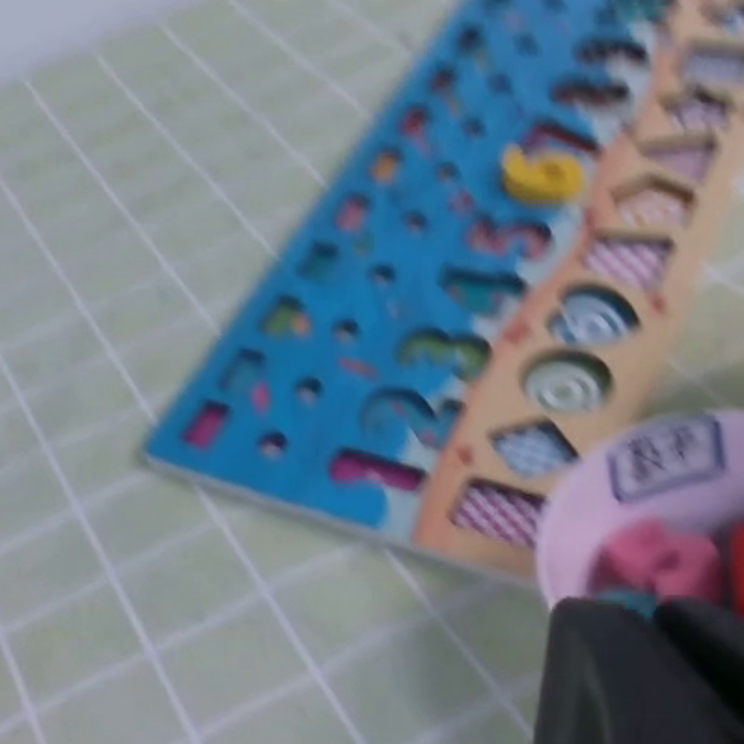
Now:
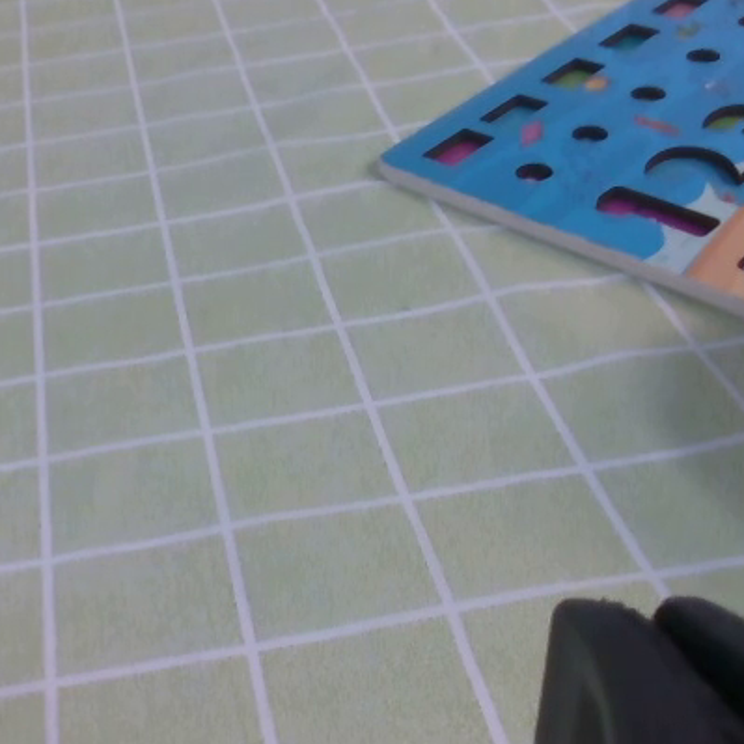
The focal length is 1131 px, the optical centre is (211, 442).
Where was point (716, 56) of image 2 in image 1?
[391, 271]
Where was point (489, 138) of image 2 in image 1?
[228, 408]
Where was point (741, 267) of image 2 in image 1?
[452, 520]
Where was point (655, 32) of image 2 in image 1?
[336, 249]
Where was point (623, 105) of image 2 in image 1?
[328, 346]
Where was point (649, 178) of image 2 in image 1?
[364, 430]
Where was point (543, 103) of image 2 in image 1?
[263, 356]
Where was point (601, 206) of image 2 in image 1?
[332, 472]
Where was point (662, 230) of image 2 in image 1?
[384, 490]
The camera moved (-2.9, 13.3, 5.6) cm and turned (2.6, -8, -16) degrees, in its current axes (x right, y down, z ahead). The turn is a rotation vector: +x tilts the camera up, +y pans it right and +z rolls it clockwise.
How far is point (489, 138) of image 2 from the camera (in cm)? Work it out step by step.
Match in image 1: (228, 408)
Lens distortion: small
Corrected for the turn = (228, 408) rotated by (-2.6, 8, 16) degrees = (387, 487)
Disparity in y = 487 - 138 = 349 px
Pixels from centre = 487 - 442 = 45 px
Depth = (focal length * move down - pixels from centre * move ahead) / disparity = (1131 * 13.3 - 45 * 5.6) / 349 = (15042.3 - 252) / 349 = 14790.3 / 349 = 42.4 cm
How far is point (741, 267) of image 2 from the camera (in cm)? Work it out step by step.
Match in image 1: (452, 520)
Lens distortion: small
Corrected for the turn = (452, 520) rotated by (-2.6, 8, 16) degrees = (583, 664)
Disparity in y = 664 - 267 = 397 px
Pixels from centre = 664 - 442 = 222 px
Depth = (focal length * move down - pixels from centre * move ahead) / disparity = (1131 * 13.3 - 222 * 5.6) / 397 = (15042.3 - 1243.2) / 397 = 13799.1 / 397 = 34.8 cm
